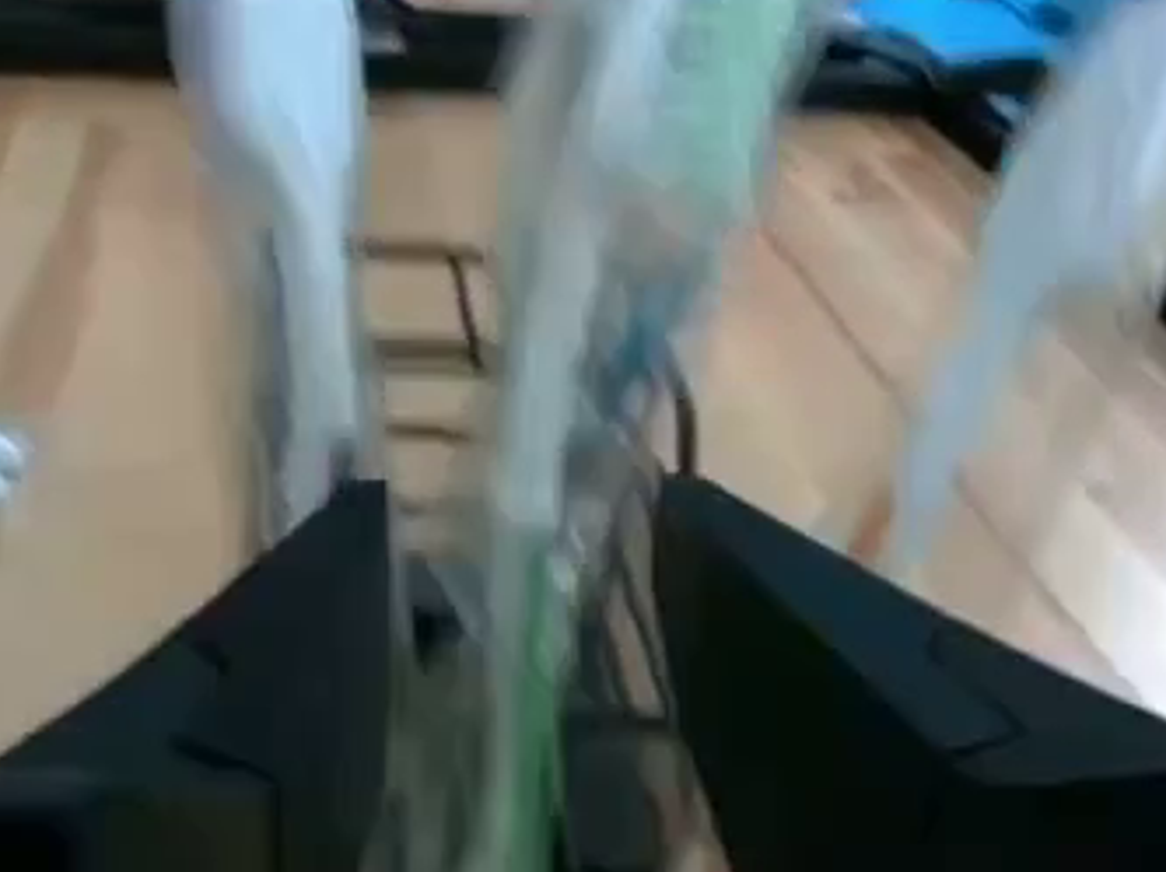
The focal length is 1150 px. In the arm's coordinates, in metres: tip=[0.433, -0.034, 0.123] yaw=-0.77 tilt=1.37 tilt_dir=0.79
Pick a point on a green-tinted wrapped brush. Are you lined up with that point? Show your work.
Green-tinted wrapped brush: pixel (600, 250)
Going straight down, the gripper lands at: (545, 540)
Offset right in the image ≈ 0.004 m
Offset up in the image ≈ 0.015 m
Image right, in the arm's axes = (cos(yaw), sin(yaw)) = (cos(-0.77), sin(-0.77)) = (0.718, -0.696)
Image up, in the arm's axes = (-sin(yaw), cos(yaw)) = (0.696, 0.718)
Move = offset right × image right + offset up × image up = 0.004 × (0.718, -0.696) + 0.015 × (0.696, 0.718) = (0.013, 0.008) m
Goal = tip + move = (0.433, -0.034) + (0.013, 0.008) = (0.446, -0.026) m
Distance to move = √(0.013² + 0.008²) = 0.015 m
Lined up (within 0.02 m)? 0.015 < 0.02, so yes
